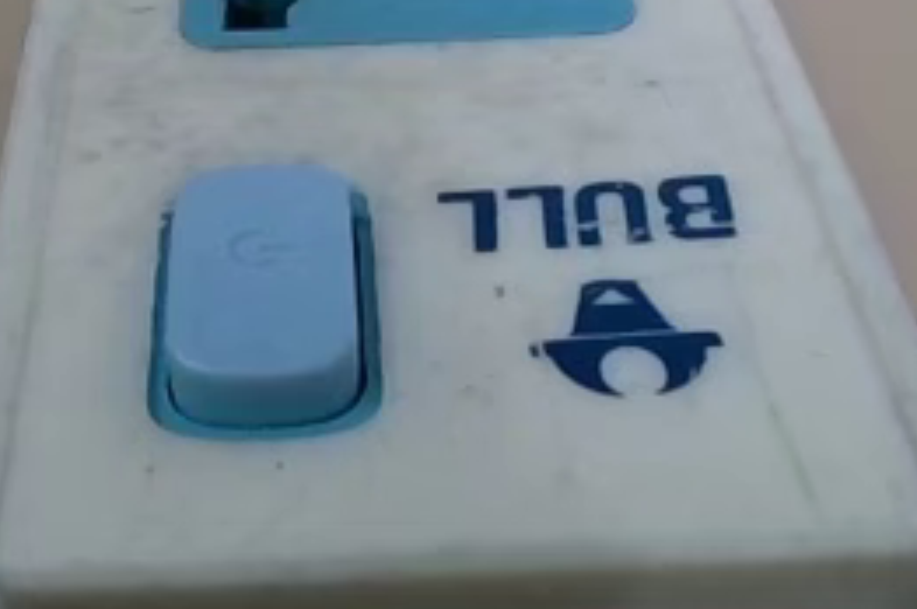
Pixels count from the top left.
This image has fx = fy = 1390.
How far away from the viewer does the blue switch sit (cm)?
The camera is 7.1 centimetres from the blue switch.
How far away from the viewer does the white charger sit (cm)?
The camera is 7.0 centimetres from the white charger.
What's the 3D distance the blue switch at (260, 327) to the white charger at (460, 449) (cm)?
Best guess: 1.2 centimetres.
